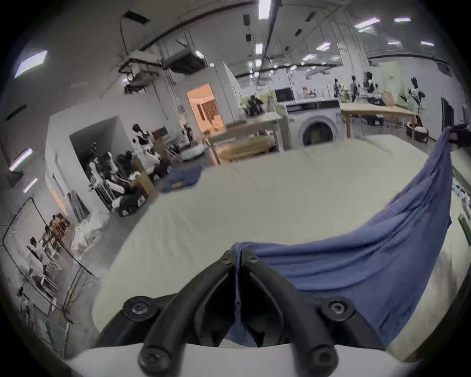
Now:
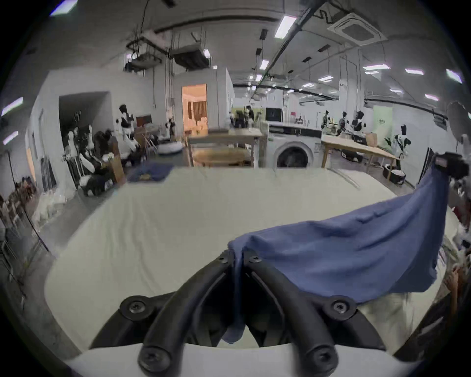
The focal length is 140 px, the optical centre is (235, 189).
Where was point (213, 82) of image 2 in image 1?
[215, 79]
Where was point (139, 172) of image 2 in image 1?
[170, 182]
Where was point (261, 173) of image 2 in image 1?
[289, 156]
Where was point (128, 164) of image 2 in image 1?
[155, 177]
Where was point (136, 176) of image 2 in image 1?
[168, 186]
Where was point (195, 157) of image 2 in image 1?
[220, 155]
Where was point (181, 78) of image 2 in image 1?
[183, 84]
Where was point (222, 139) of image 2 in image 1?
[241, 131]
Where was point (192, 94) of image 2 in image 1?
[198, 96]
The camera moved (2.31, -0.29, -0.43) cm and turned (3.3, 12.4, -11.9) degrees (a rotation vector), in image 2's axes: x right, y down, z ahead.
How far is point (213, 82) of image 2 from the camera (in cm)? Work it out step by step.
Same point in image 1: (215, 79)
Lens distortion: too large to triangulate
Depth by eye ≈ 472.8 cm
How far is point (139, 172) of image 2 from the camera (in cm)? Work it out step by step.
Same point in image 1: (170, 182)
Lens distortion: too large to triangulate
Depth by eye ≈ 80.7 cm
